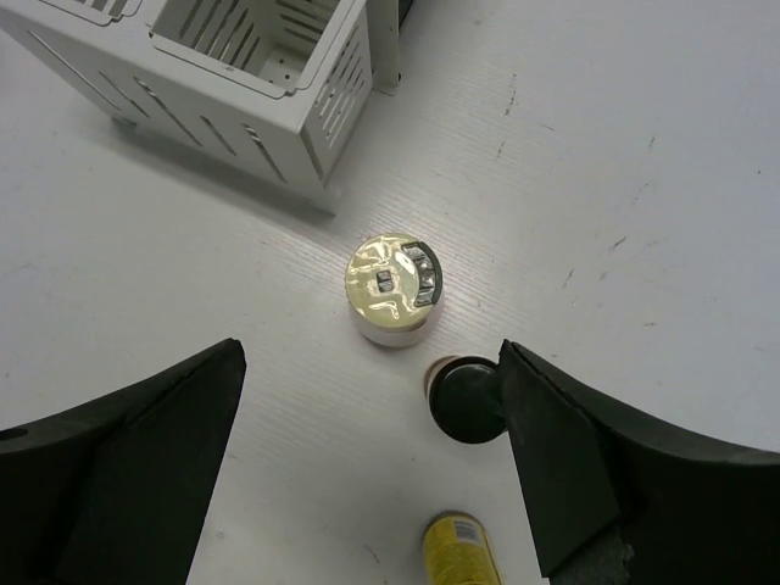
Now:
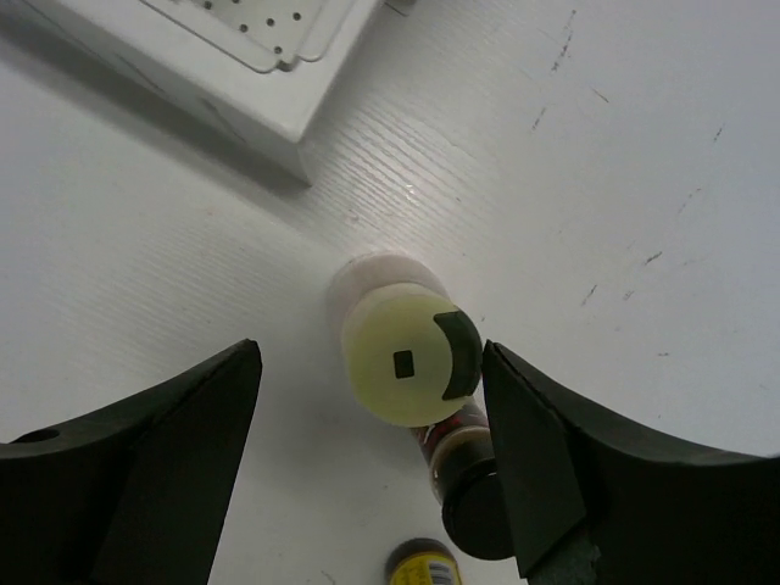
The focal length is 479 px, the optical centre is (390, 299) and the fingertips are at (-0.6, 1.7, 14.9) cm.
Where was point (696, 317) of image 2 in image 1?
[671, 289]
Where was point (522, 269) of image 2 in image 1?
[506, 262]
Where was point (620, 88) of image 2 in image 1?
[562, 119]
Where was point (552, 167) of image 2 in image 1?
[517, 182]
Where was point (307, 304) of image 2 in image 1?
[336, 302]
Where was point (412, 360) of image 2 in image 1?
[389, 276]
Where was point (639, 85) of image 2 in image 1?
[576, 116]
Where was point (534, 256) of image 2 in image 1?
[515, 251]
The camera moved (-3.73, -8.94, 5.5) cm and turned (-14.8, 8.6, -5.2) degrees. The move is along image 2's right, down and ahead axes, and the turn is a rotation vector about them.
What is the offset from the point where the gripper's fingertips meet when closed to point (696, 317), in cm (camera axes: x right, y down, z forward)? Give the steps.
Same point in image 1: (671, 289)
Lens distortion: small
Without the rotation = (671, 289) rotated by (14.8, -8.6, 5.2) degrees = (594, 189)
Disparity in y = 189 - 317 = -128 px
Pixels from centre = 189 - 299 = -110 px
Depth = (focal length × move down - pixels from centre × move ahead) / disparity = (479 × (-8.94) - (-110) × 5.5) / (-128) = (-4282.26 - (-605)) / (-128) = -3677.26 / (-128) = 28.7 cm
Right of the camera ≈ 18.6 cm
Down from the camera ≈ 1.1 cm
Offset = (right, down, depth) - fingertips = (18.6, 1.1, 28.7) - (-0.6, 1.7, 14.9) = (19.2, -0.6, 13.8) cm
Between the fingers? no
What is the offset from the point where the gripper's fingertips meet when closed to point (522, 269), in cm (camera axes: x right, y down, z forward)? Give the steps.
Same point in image 1: (506, 262)
Lens distortion: small
Without the rotation = (506, 262) rotated by (14.8, -8.6, 5.2) degrees = (444, 143)
Disparity in y = 143 - 269 = -126 px
Pixels from centre = 143 - 299 = -156 px
Depth = (focal length × move down - pixels from centre × move ahead) / disparity = (479 × (-8.94) - (-156) × 5.5) / (-126) = (-4282.26 - (-858)) / (-126) = -3424.26 / (-126) = 27.2 cm
Right of the camera = (x - centre x) × depth / focal length = (522 - 390) × 27.2 / 479 = 7.5 cm
Down from the camera = (y - centre y) × depth / focal length = (269 - 299) × 27.2 / 479 = -1.7 cm
Offset = (right, down, depth) - fingertips = (7.5, -1.7, 27.2) - (-0.6, 1.7, 14.9) = (8.1, -3.4, 12.3) cm
Between the fingers? no
